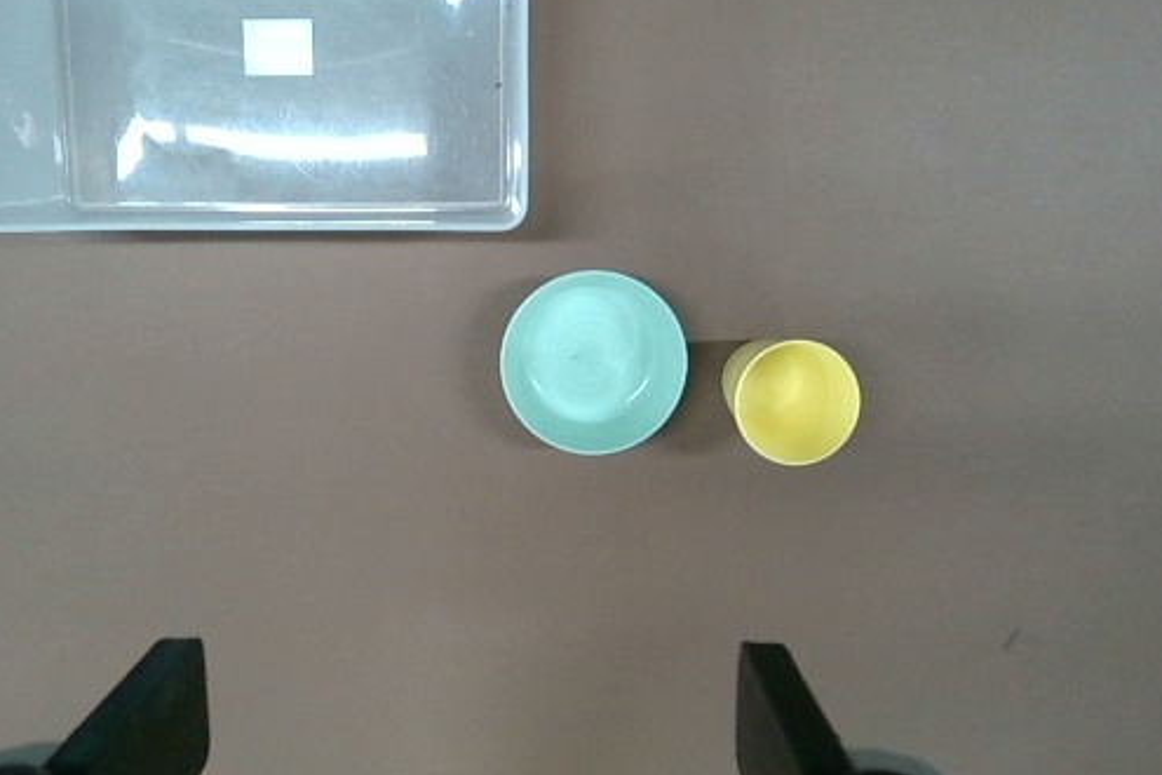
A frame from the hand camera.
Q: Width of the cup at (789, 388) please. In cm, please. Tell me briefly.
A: 7.9 cm or so.
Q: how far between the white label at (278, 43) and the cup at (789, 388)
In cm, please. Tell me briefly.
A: Just about 40.1 cm.
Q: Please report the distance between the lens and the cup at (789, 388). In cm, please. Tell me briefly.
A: 58.2 cm.
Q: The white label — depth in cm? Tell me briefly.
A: Roughly 59.4 cm from the viewpoint.
